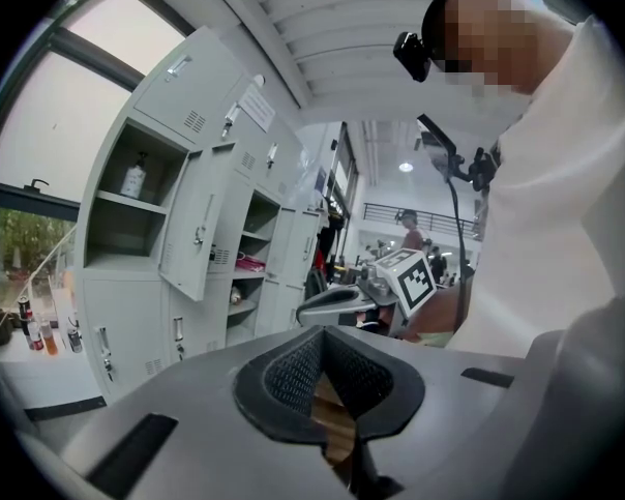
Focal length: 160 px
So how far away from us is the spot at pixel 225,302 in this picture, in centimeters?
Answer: About 68.4 cm.
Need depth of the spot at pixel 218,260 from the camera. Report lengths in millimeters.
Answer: 626 mm from the camera.
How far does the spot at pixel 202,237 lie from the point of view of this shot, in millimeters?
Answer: About 347 mm.
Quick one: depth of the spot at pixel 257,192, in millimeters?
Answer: About 749 mm from the camera.
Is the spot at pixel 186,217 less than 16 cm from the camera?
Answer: nope
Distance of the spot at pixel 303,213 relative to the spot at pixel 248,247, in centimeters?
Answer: 46.7 cm or so.
